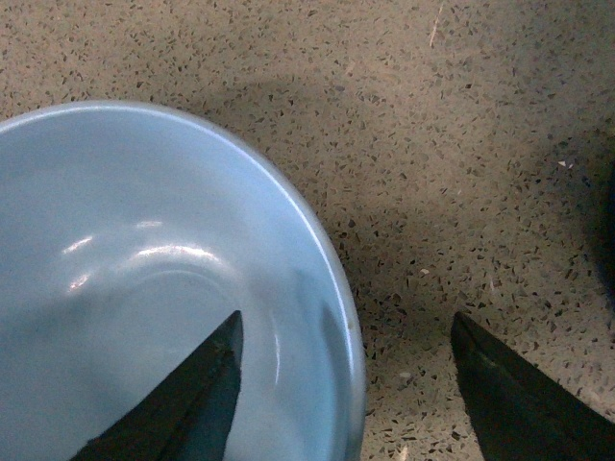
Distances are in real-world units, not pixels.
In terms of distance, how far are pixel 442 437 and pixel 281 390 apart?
52 mm

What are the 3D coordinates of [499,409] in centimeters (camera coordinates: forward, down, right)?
(7.8, 3.6, 3.9)

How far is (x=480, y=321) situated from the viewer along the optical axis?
0.12 meters

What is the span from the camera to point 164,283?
0.436 ft

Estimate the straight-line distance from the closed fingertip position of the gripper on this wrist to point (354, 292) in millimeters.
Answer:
30

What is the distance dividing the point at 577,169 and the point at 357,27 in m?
0.09

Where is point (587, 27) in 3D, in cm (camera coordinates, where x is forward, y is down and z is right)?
(13.8, -7.5, 10.1)

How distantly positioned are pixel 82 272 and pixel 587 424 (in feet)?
0.46

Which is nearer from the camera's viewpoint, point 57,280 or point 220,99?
point 57,280

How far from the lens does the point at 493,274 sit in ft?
0.41

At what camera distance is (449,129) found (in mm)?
136

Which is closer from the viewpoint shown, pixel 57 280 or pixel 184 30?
pixel 57 280

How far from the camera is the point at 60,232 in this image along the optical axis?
0.385 feet

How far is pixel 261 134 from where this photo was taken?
0.466 ft

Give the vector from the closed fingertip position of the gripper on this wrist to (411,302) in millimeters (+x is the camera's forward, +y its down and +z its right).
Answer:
(26, 0, 27)

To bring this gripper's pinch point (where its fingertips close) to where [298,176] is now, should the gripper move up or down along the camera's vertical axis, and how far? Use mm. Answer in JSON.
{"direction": "up", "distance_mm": 44}

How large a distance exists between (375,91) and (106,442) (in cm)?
13.1

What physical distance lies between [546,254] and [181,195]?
11.8 cm

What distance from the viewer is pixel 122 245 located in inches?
5.03

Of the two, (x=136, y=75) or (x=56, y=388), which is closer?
(x=56, y=388)

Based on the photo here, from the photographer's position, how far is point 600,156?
0.13 metres

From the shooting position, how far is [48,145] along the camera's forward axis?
0.09 metres

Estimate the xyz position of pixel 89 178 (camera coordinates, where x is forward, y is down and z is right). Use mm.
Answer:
(107, -16, -61)

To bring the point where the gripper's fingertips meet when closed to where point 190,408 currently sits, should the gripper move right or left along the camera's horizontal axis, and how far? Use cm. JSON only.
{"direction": "left", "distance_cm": 2.8}

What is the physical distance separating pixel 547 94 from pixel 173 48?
14.2 centimetres

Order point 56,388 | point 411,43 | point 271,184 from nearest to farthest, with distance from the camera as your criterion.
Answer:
1. point 271,184
2. point 56,388
3. point 411,43

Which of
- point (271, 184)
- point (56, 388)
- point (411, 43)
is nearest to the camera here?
point (271, 184)
